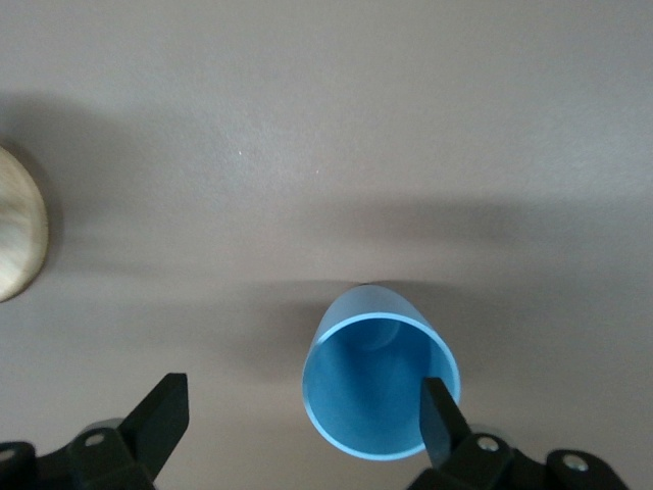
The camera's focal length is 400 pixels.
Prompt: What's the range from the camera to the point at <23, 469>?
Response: about 9.8 centimeters

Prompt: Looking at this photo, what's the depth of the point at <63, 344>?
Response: about 31.1 centimeters

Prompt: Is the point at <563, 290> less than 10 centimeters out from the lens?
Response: no

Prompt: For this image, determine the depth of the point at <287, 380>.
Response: about 30.9 centimeters

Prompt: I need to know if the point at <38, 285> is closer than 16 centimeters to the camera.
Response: no

